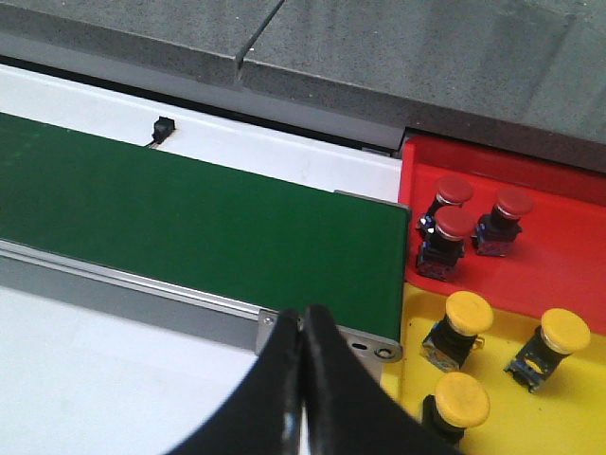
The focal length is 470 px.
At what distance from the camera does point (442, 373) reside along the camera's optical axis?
0.412m

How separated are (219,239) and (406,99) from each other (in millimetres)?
297

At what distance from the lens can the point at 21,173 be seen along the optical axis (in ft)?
1.405

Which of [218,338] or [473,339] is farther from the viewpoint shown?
[218,338]

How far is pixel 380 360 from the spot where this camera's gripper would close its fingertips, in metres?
0.267

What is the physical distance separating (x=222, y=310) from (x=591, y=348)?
0.338m

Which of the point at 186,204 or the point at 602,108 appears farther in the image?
the point at 602,108

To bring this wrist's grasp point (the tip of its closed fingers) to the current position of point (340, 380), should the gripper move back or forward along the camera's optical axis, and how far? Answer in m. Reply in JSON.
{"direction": "back", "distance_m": 0.037}

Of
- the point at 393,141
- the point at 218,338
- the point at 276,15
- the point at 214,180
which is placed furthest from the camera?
the point at 276,15

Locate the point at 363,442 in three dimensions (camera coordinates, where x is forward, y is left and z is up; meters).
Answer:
(0.062, -0.008, -0.030)

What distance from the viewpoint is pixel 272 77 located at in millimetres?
577

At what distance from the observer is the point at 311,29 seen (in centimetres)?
65.2

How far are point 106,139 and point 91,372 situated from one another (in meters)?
0.225

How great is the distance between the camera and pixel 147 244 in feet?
1.279

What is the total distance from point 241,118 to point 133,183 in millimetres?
247

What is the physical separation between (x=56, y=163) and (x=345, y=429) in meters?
0.452

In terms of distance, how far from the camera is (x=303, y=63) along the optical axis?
583 mm

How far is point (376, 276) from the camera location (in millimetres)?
395

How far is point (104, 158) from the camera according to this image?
0.455 metres

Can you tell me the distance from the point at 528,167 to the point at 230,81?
1.283 ft

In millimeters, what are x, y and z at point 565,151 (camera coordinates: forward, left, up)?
(556, -314, 77)

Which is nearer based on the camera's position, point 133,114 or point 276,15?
point 133,114

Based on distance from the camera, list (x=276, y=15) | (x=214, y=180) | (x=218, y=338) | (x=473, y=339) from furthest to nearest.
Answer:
(x=276, y=15) > (x=214, y=180) > (x=218, y=338) > (x=473, y=339)

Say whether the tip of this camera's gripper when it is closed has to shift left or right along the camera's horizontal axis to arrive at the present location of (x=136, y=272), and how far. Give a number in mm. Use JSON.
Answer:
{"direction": "left", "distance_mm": 132}

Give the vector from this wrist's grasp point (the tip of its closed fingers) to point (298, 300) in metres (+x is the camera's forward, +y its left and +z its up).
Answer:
(0.253, 0.004, -0.035)

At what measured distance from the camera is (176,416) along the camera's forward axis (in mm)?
364

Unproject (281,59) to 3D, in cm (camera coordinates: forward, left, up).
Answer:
(58.2, 2.3, 19.5)
